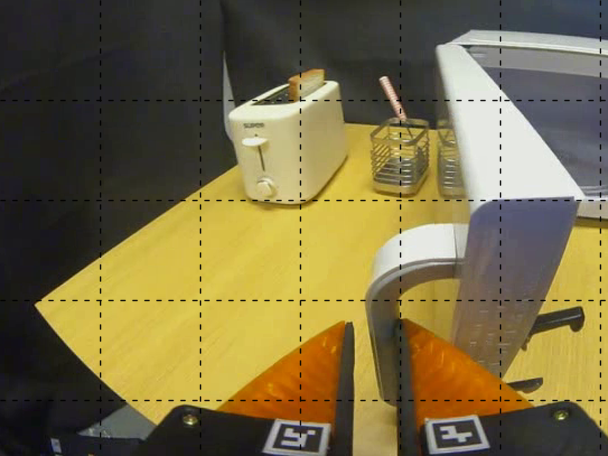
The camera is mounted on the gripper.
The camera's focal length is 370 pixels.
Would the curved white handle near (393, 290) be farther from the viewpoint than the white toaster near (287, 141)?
no
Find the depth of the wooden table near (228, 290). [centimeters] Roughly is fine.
Depth: 44cm.
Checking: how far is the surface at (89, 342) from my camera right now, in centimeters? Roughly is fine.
Its depth is about 40cm.
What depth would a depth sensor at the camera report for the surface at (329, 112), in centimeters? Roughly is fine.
Approximately 58cm.
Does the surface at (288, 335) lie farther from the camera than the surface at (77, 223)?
no
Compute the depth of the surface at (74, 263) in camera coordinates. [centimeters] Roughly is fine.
The camera is 80cm from the surface at (74, 263).
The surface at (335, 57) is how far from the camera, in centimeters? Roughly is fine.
I'd estimate 81cm.
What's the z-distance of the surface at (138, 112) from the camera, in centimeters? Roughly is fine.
About 83cm.
